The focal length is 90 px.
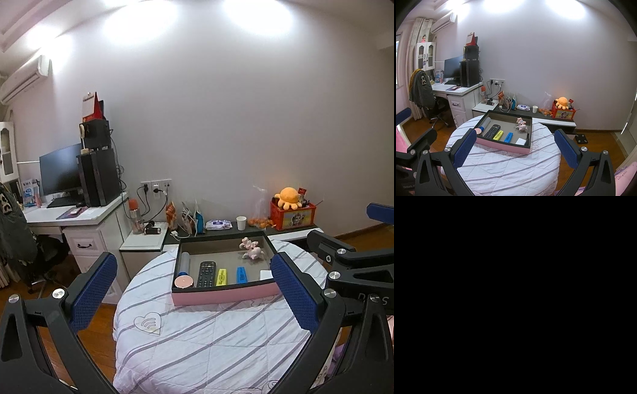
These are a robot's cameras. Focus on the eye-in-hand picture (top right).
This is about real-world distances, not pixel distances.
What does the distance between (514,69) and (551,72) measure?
521 millimetres

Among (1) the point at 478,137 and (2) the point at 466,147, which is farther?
(1) the point at 478,137

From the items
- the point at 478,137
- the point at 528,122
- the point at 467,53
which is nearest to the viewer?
the point at 478,137

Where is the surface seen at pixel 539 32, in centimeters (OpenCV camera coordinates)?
(35.3, -98.8, 98.6)

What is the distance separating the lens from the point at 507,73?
4.282 ft

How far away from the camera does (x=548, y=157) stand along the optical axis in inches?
13.39

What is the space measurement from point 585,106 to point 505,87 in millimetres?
1379

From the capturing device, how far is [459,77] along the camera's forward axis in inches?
50.59

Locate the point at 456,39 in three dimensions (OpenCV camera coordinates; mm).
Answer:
(-1100, -1205, 1175)

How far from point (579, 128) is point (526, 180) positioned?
65.68 inches

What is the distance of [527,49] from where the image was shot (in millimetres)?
1119

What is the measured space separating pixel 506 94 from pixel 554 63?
33.27 inches

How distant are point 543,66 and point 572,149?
1.282m

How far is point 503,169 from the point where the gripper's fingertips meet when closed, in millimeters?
268

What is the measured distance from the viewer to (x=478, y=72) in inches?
50.74

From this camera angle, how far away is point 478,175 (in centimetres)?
24.3

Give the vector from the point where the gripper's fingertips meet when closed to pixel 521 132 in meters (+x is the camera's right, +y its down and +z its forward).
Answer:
(0.035, 0.121, 0.362)

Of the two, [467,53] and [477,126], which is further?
[467,53]

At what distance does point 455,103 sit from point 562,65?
5.077ft

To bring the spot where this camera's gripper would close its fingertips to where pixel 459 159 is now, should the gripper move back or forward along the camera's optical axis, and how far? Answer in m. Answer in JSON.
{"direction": "back", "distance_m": 0.068}

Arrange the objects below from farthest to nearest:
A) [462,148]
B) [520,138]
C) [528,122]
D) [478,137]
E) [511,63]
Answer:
[511,63] > [528,122] > [520,138] > [478,137] > [462,148]

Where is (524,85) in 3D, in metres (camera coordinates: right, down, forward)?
(0.135, -0.254, 1.329)

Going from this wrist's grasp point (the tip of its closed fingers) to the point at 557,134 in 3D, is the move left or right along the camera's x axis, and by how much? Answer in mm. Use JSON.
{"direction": "right", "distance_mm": 50}

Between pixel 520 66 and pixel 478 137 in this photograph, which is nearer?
pixel 478 137

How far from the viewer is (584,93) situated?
46.03 inches

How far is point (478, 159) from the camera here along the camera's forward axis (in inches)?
12.17

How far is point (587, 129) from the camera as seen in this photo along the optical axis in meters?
1.382
